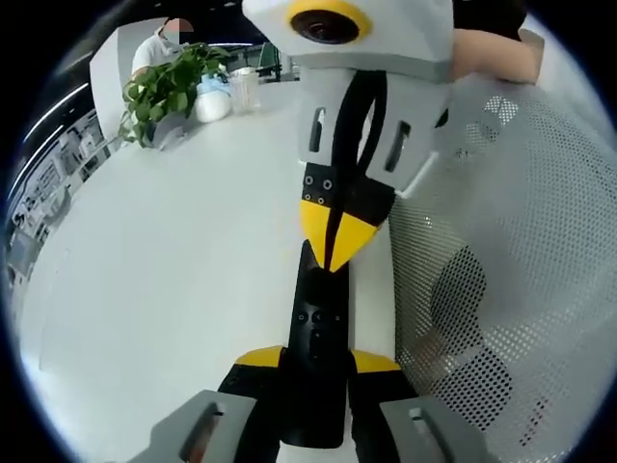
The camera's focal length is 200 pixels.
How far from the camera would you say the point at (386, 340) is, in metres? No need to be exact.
around 0.13 m
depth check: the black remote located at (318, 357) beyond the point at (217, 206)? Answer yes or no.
no
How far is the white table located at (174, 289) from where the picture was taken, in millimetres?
around 147 mm
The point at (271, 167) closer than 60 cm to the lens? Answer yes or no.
yes
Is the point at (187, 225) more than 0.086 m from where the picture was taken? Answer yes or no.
yes
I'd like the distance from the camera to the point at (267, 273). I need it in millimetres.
around 161 mm
